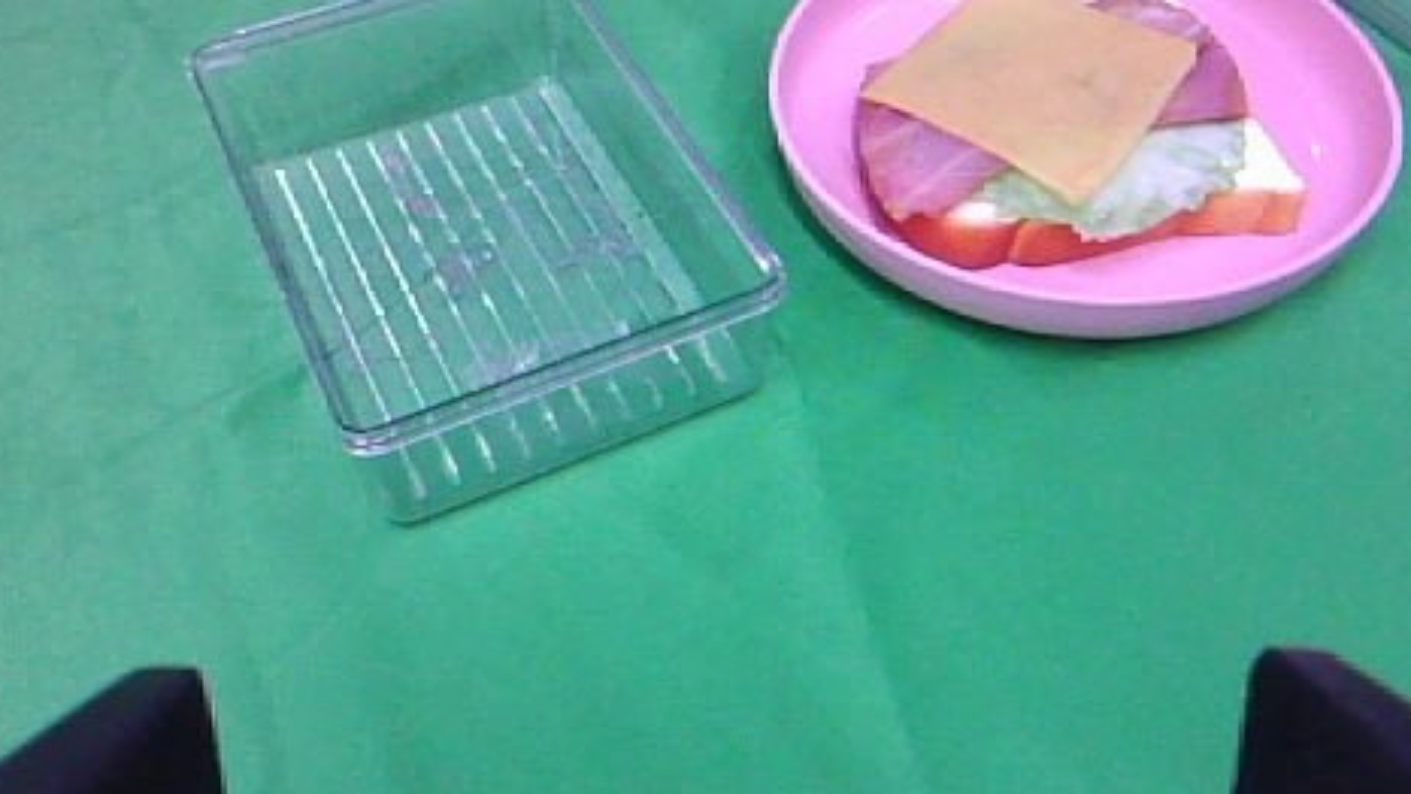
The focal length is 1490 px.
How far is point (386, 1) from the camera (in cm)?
52.2
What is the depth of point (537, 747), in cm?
38.7
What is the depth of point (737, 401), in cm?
46.0
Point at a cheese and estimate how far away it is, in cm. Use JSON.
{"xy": [1043, 80], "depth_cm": 50.9}
